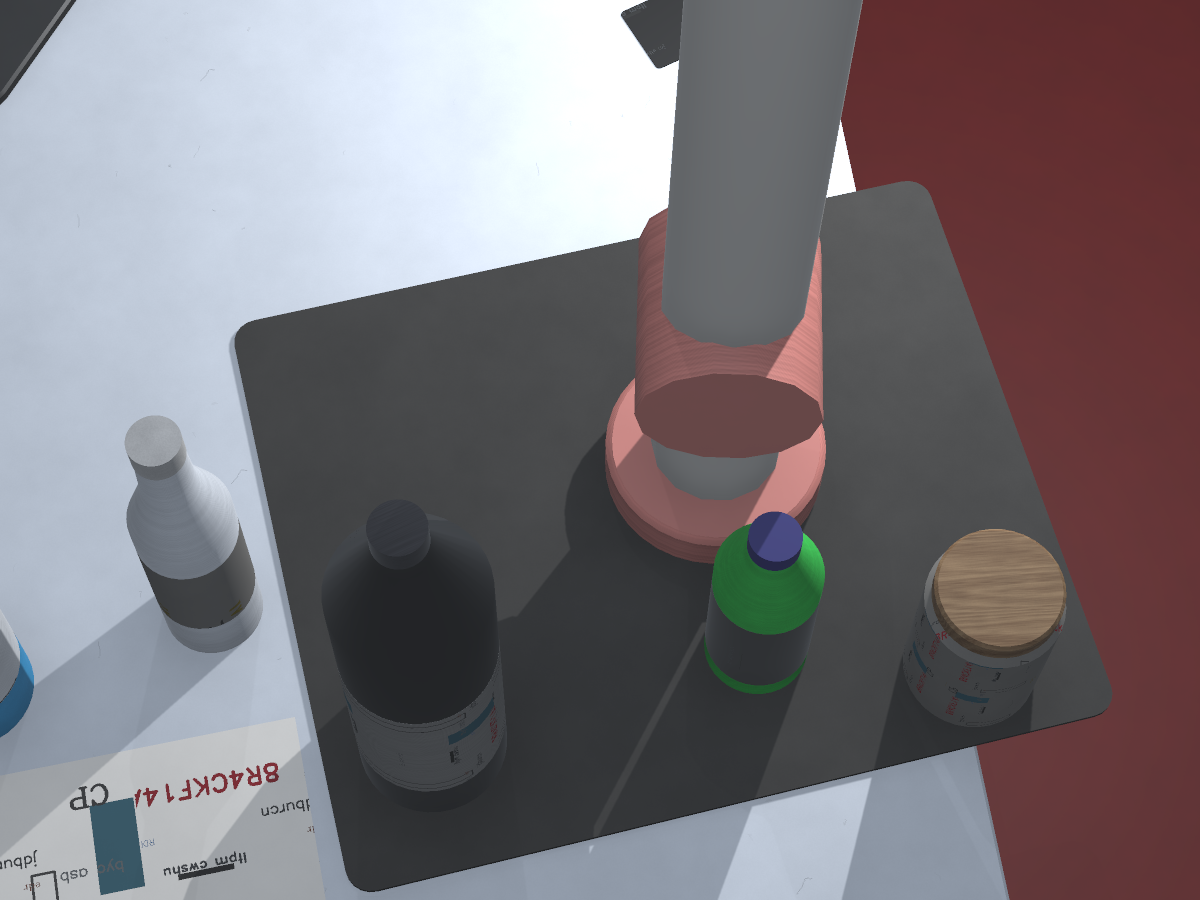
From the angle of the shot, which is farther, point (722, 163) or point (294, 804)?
point (294, 804)

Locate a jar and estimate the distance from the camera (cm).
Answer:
(984,627), 131.7 cm

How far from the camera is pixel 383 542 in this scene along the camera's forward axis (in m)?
1.134

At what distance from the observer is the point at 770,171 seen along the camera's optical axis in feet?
3.668

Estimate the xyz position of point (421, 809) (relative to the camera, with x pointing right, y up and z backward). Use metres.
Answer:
(-0.105, -0.211, -1.394)

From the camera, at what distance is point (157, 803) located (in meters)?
1.401

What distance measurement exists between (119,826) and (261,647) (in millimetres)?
136

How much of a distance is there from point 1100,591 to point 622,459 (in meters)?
0.863

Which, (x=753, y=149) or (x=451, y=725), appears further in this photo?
(x=451, y=725)

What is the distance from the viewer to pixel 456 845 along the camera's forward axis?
1389 mm

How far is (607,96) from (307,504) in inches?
14.21

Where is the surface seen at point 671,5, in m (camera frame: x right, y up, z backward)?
(0.050, 0.309, -1.655)

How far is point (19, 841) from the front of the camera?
1.391 meters

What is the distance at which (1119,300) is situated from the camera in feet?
7.622

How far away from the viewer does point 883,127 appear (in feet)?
7.905

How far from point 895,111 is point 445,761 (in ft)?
4.181

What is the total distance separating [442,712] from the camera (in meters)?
1.250
